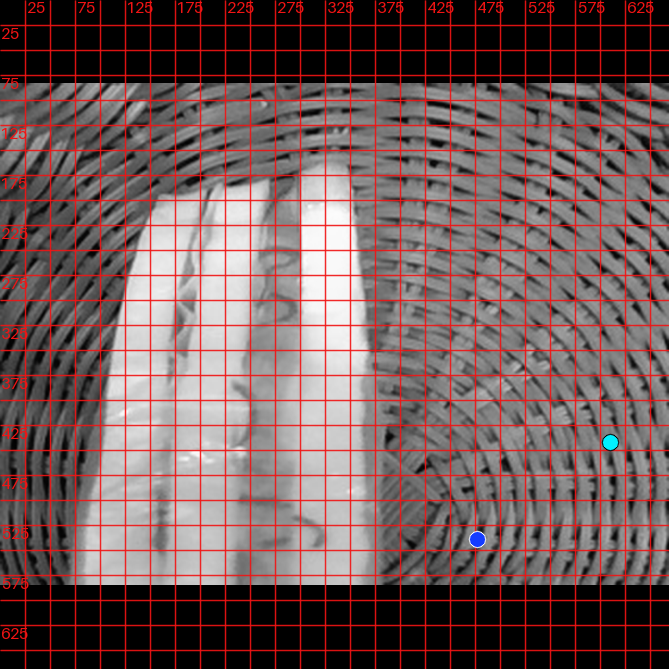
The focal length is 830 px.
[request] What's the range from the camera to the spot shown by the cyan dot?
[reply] 0.213 m
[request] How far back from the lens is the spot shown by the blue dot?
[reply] 0.217 m
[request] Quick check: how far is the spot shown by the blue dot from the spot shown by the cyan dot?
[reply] 0.041 m
